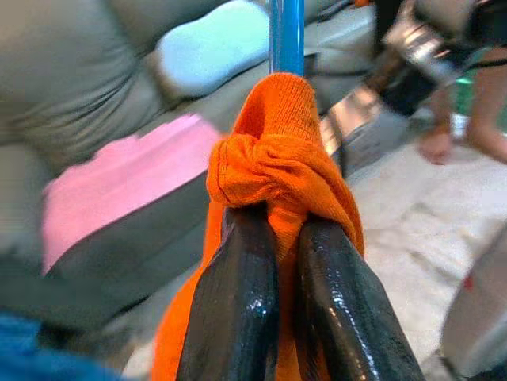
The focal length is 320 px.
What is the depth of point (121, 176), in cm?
91.9
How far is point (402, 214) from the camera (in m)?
0.996
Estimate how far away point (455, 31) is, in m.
0.233
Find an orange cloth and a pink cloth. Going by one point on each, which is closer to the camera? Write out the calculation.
Orange cloth: at (273, 160), depth ≈ 7.5 cm
Pink cloth: at (136, 170), depth ≈ 92.1 cm
Depths: 7.5 < 92.1
Answer: orange cloth
